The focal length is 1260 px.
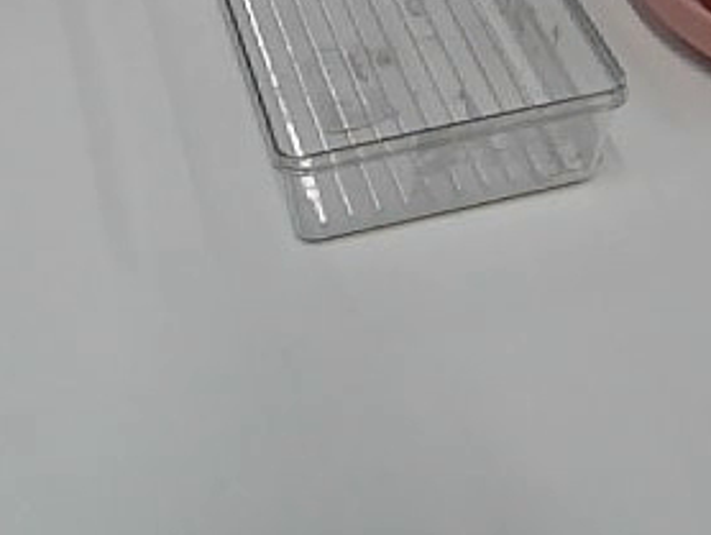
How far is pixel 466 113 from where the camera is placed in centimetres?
51.9

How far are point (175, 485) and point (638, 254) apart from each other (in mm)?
189

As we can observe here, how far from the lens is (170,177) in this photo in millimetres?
499

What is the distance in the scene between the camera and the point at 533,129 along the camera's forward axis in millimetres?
463

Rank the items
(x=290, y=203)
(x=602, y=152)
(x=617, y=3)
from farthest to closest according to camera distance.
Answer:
(x=617, y=3) > (x=602, y=152) > (x=290, y=203)

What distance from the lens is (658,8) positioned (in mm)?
545

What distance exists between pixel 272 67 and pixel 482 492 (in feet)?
0.728

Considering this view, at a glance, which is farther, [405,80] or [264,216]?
[405,80]

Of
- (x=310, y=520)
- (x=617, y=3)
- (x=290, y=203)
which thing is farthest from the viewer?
(x=617, y=3)

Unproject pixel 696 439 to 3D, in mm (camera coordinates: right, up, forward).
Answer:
(112, -56, 416)

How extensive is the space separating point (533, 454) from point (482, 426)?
20 mm

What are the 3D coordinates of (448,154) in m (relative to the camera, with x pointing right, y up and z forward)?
(0.034, 0.041, 0.463)

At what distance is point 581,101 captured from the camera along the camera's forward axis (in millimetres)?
455

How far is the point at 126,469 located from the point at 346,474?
72mm

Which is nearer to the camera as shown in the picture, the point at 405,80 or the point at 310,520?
the point at 310,520

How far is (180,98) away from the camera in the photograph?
0.529 m

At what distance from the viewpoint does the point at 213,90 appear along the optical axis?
0.531 m

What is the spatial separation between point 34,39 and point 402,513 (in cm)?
28.3

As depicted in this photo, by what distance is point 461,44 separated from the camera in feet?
1.796

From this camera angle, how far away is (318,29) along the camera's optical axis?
55.7cm

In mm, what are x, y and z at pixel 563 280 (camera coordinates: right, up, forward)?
(76, -5, 461)
